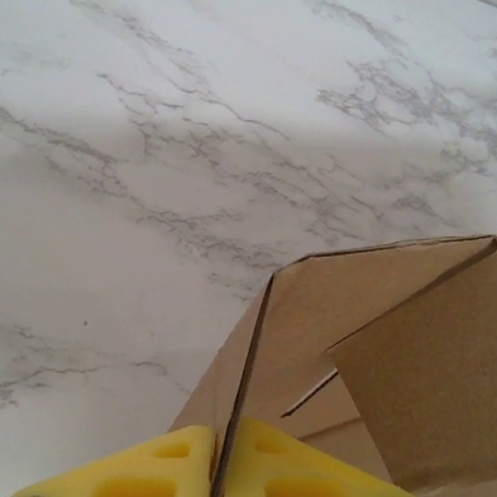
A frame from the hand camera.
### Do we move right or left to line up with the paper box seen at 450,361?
Right.

